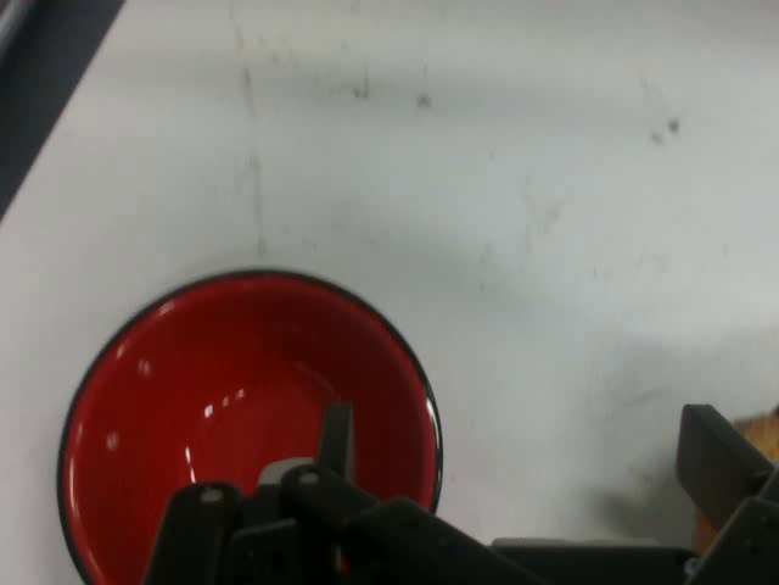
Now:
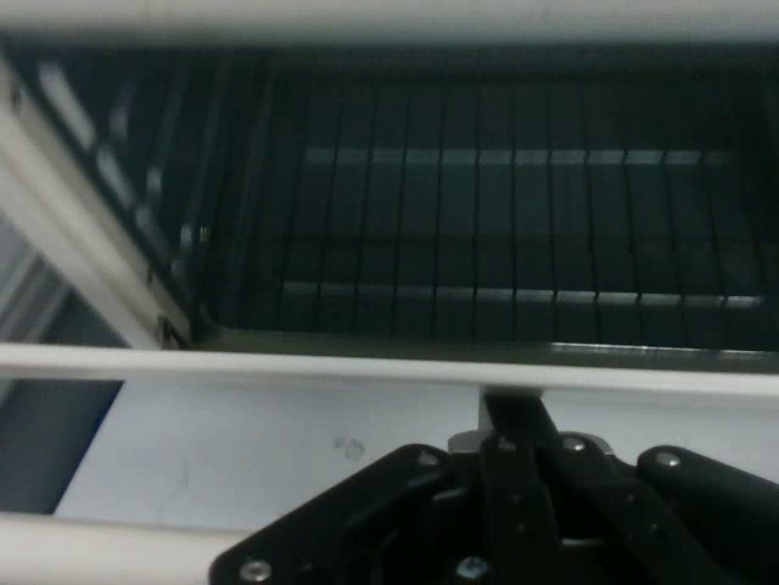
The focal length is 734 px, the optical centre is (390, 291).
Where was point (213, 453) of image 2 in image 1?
out of view
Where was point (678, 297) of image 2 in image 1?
out of view
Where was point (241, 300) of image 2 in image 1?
out of view
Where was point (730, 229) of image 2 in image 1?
out of view
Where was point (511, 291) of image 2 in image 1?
out of view
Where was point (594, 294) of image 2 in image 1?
out of view
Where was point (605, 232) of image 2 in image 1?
out of view
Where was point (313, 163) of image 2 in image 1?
out of view
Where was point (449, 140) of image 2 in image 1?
out of view
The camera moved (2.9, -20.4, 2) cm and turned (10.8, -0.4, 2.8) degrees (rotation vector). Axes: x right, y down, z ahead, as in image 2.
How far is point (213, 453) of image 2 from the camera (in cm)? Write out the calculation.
Same point in image 1: out of view, so can't triangulate
Depth ≈ 43.5 cm
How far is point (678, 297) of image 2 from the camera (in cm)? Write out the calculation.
Same point in image 1: out of view, so can't triangulate
Depth ≈ 45.8 cm
